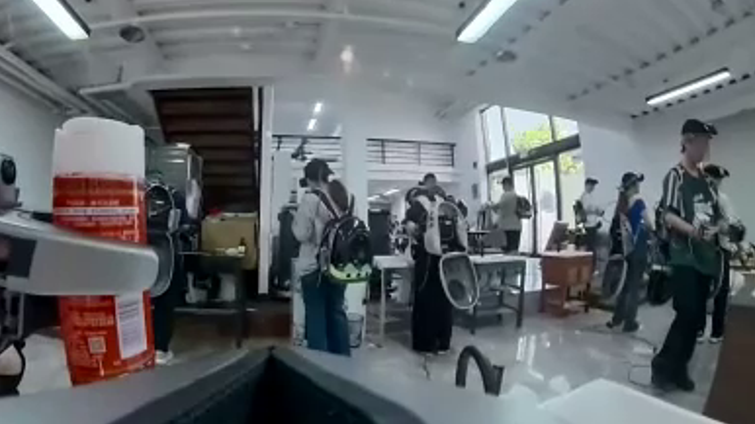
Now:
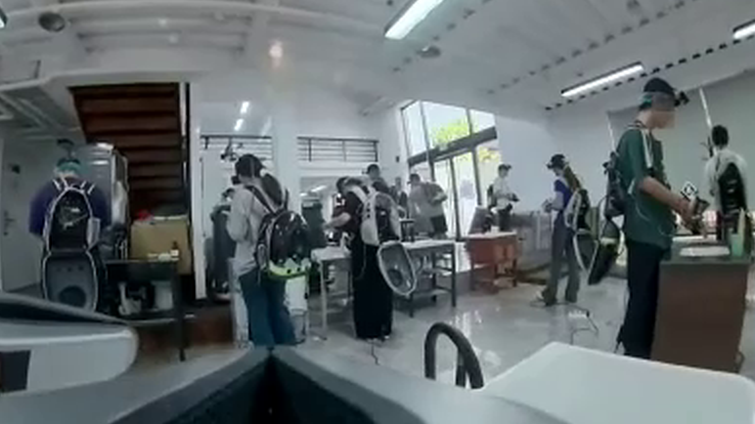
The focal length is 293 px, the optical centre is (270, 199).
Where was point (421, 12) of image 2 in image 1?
[494, 15]
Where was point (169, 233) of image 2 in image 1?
[237, 230]
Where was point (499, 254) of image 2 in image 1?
[572, 276]
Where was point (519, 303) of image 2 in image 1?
[587, 330]
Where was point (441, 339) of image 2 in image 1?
[498, 360]
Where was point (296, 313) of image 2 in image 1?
[353, 318]
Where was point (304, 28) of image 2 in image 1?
[374, 33]
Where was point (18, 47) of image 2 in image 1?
[102, 55]
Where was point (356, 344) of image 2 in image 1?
[410, 356]
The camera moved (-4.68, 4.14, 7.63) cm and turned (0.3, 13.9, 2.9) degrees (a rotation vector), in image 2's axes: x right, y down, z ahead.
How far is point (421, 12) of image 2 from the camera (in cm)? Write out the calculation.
Match in image 1: (494, 15)
Lens distortion: too large to triangulate
Estimated depth ~ 188.9 cm
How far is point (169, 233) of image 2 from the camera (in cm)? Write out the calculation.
Match in image 1: (237, 230)
Lens distortion: small
Without the rotation = (237, 230) rotated by (-0.3, -13.9, -2.9) degrees = (163, 237)
Shift in x = 163 - 169 = -6 px, too small to triangulate
Estimated depth ~ 272.3 cm
